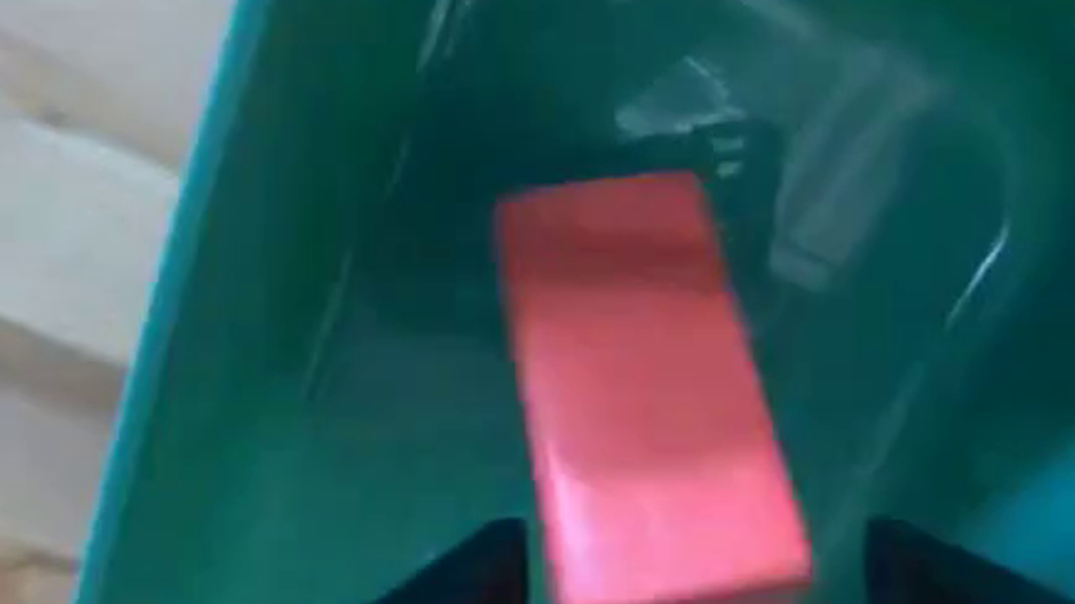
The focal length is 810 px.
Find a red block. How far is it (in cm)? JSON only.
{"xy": [652, 498], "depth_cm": 10.0}
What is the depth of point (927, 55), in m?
0.136
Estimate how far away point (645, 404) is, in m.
0.105
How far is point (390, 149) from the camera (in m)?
0.130
